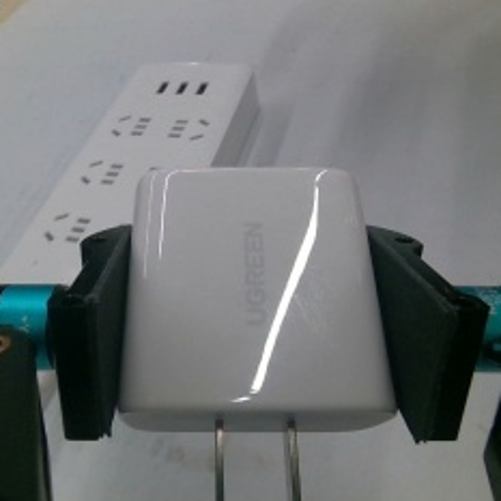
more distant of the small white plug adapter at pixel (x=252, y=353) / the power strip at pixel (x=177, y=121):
The power strip.
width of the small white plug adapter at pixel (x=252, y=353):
49 mm.
